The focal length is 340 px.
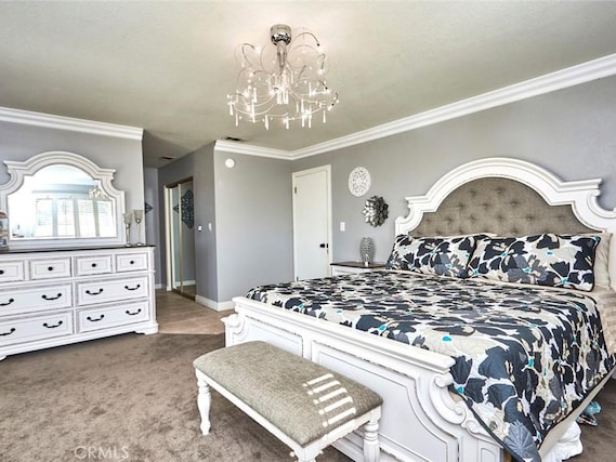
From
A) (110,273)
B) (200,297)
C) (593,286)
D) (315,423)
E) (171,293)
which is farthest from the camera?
(171,293)

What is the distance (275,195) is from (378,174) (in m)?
1.74

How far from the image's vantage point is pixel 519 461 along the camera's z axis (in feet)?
3.81

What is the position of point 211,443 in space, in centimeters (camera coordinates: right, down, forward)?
(-51, 112, 180)

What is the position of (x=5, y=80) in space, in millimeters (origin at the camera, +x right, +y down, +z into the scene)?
(-2340, -1166, 2609)

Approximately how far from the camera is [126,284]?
358 cm

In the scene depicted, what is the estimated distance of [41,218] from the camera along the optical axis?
3.49 m

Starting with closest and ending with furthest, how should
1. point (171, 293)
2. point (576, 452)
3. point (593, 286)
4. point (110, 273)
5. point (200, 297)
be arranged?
point (576, 452) → point (593, 286) → point (110, 273) → point (200, 297) → point (171, 293)

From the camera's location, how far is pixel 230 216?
4.76 meters

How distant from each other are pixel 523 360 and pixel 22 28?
120 inches

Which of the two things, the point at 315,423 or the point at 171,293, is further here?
the point at 171,293

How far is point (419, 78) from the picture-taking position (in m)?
2.76

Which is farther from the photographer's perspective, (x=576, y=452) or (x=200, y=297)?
(x=200, y=297)

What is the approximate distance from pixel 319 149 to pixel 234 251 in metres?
1.89

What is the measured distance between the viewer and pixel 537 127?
2894 mm

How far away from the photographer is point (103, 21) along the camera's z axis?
1.91 m

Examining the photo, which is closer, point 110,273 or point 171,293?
point 110,273

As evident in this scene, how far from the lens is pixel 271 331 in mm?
2172

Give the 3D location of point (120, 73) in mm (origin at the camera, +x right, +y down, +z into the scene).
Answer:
(-1408, -1188, 2545)

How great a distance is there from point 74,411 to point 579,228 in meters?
3.74

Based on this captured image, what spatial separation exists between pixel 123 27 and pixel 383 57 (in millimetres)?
1665

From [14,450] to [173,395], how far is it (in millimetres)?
836

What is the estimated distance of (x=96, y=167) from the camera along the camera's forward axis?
3.71 meters
